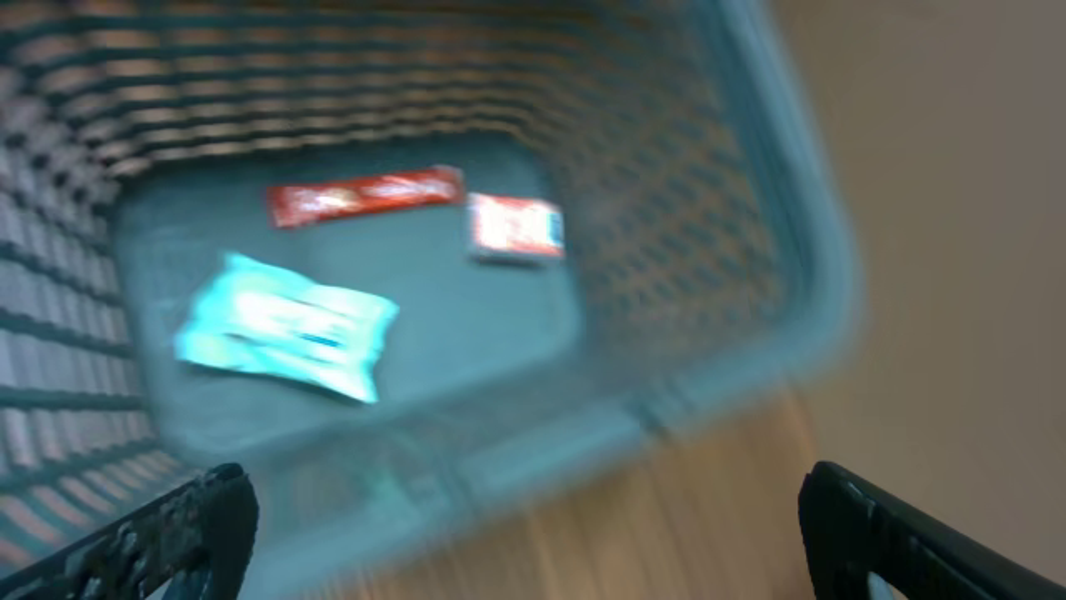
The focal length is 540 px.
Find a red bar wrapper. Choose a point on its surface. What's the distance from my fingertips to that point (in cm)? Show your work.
Where the fingertips would meet: at (528, 492), depth ≈ 9.5 cm
Red bar wrapper: at (305, 205), depth ≈ 43.8 cm
Forward = object depth − fingertip depth = 43.8 − 9.5 = 34.3 cm
Right of the fingertips ≈ -18.4 cm
Down from the fingertips ≈ -11.1 cm
Total distance = √(forward² + right² + down²) = √(34.3² + (-18.4)² + (-11.1)²) = 40.5 cm
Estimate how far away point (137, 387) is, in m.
0.357
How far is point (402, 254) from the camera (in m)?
0.463
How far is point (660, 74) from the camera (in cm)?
38.5
